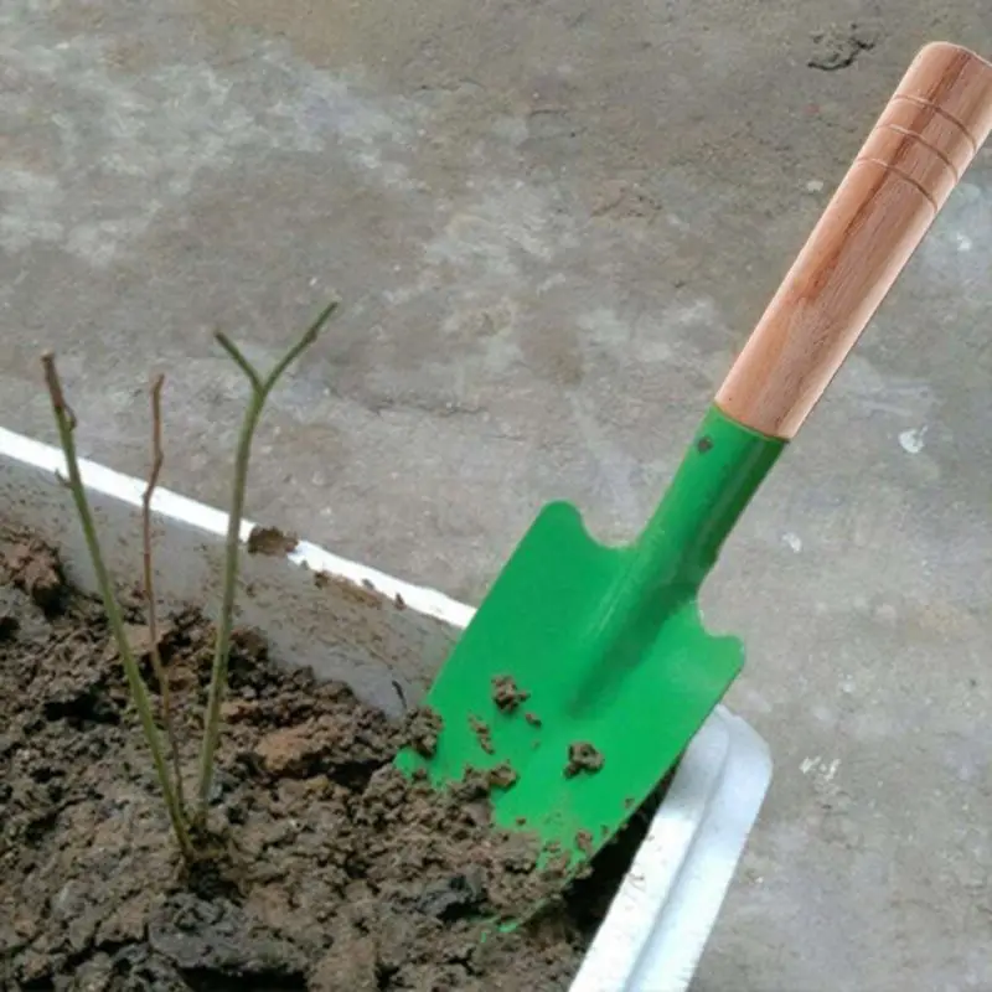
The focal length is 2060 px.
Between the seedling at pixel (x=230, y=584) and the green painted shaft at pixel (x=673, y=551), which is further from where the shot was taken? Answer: the green painted shaft
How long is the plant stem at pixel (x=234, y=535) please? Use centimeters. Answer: 12 cm
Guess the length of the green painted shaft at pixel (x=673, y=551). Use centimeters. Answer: 9 cm
